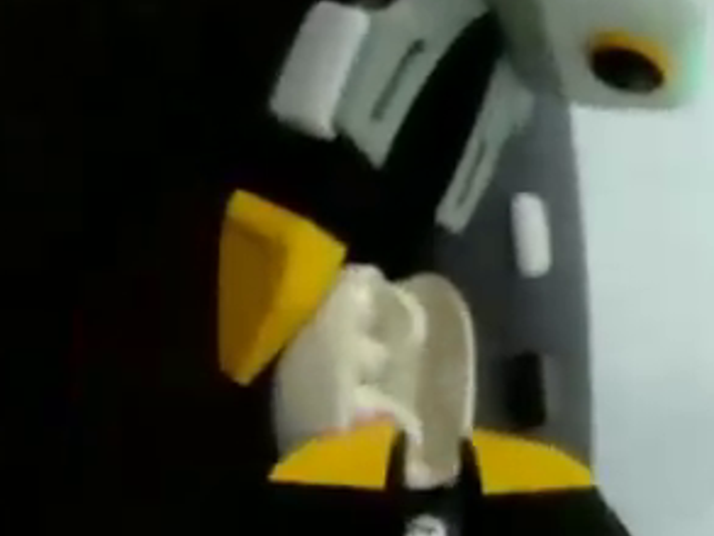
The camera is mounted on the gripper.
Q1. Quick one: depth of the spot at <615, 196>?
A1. 0.659m

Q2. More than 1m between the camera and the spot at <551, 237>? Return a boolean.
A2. False

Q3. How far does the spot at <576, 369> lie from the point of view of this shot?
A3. 0.513m

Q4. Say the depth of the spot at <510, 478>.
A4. 0.093m

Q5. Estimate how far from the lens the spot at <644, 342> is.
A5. 0.591m

